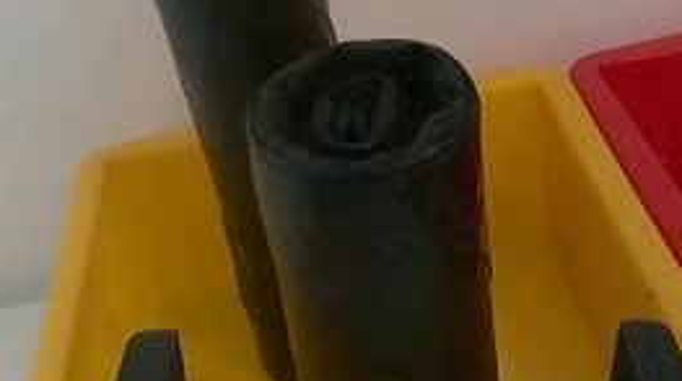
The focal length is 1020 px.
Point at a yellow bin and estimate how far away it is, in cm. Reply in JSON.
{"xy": [582, 263], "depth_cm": 35.8}
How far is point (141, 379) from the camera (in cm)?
16.2
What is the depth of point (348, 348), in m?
0.192
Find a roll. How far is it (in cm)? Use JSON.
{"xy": [366, 128], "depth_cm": 18.1}
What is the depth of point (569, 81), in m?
0.382
